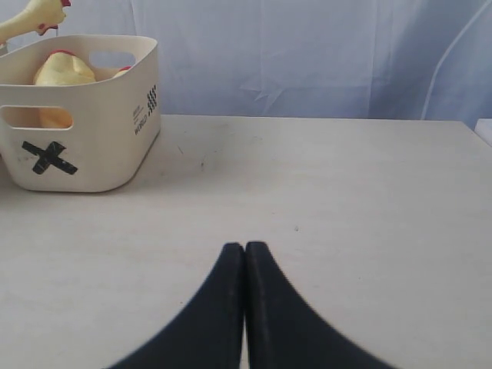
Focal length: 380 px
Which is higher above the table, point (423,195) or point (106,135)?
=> Point (106,135) is higher.
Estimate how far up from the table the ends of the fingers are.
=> The tips are 187 mm up.
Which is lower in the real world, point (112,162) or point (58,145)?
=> It's point (112,162).
